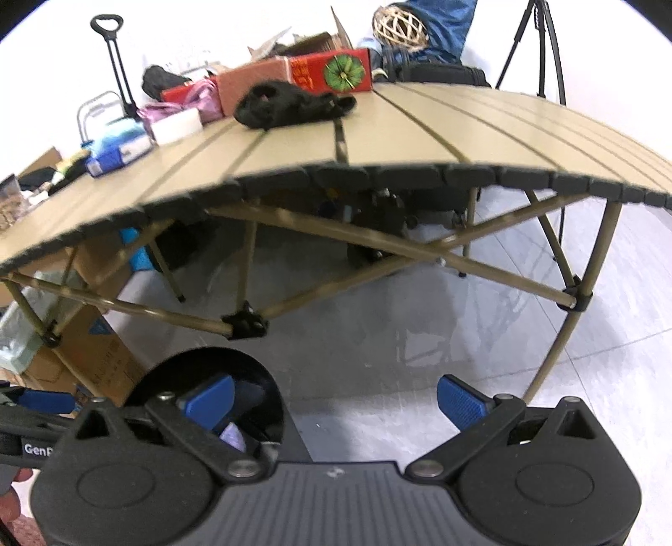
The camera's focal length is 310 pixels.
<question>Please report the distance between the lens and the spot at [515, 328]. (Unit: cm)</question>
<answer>Depth: 65.4 centimeters.</answer>
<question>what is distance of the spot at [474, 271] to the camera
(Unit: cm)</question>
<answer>That's 26.3 centimeters.</answer>
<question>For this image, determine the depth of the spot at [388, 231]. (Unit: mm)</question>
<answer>Depth: 727 millimeters.</answer>
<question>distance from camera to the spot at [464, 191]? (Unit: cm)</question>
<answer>I'd estimate 86.2 centimeters.</answer>
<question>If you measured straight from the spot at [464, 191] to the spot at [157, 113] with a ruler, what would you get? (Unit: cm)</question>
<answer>Estimated: 84.5 centimeters.</answer>
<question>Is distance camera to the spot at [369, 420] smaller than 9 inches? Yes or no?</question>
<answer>No.</answer>
